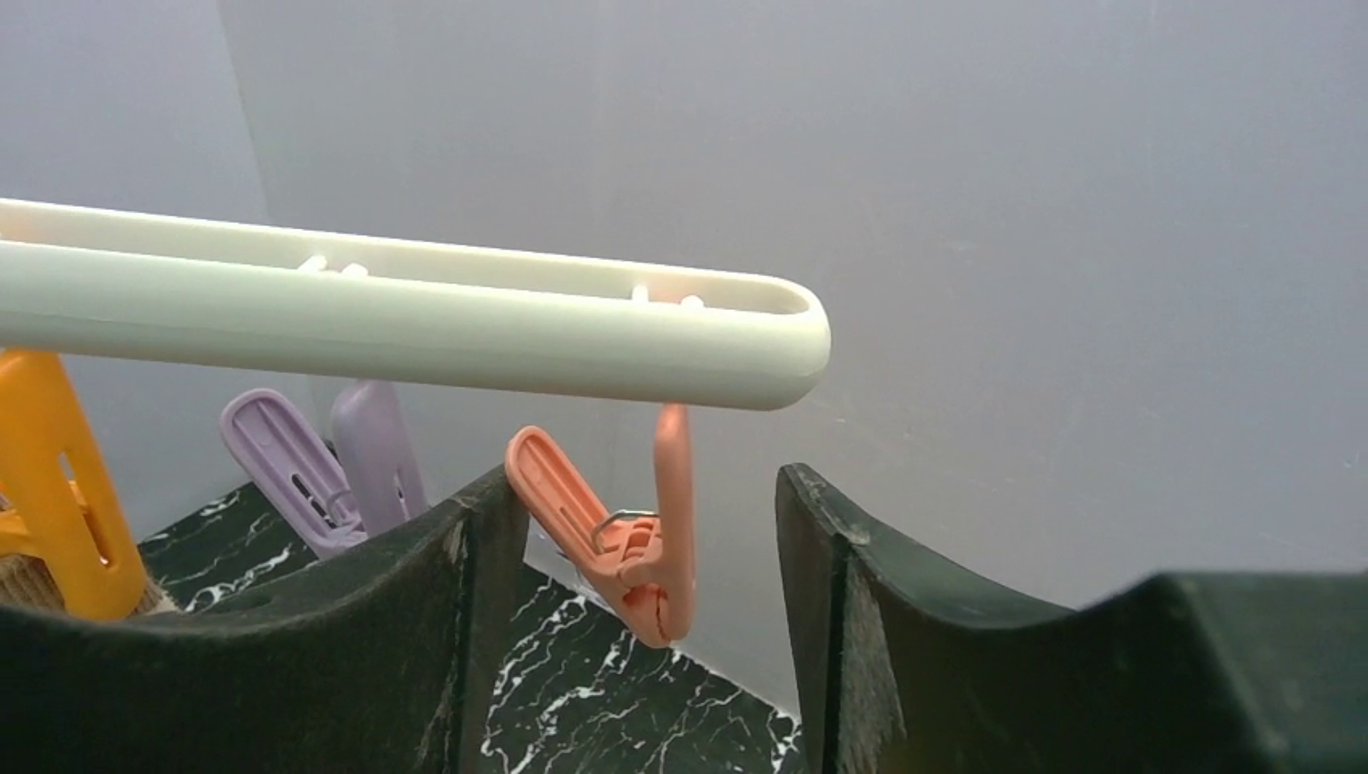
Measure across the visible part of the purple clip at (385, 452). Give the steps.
Real size ~ 1.2 cm
Endpoints: (342, 465), (410, 445)
Apparent size = sqrt((410 - 342)**2 + (465 - 445)**2) = 71 px
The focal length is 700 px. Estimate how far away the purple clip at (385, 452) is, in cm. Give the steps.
Depth = focal length * real size / apparent size = 700 * 1.2 / 71 = 11.8 cm
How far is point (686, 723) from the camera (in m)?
0.56
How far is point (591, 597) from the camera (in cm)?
65.1
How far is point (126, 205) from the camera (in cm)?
56.8
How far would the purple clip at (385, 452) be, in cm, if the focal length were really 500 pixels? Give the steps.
Depth = focal length * real size / apparent size = 500 * 1.2 / 71 = 8.5 cm
